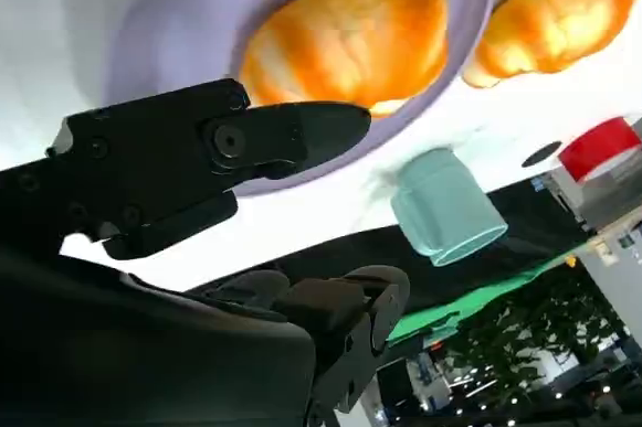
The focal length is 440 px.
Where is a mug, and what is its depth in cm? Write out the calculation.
Position in the image: (448, 206)
Endpoints: (409, 162), (472, 253)
Span in pixels = √((472 − 409)² + (253 − 162)²) = 111 px
Actual span ≈ 10.8 cm
Depth = focal length × actual span / span in pixels = 440 × 10.8 / 111 = 42.8 cm
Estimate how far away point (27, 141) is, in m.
0.202
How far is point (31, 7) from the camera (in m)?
0.150
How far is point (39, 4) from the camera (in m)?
0.150
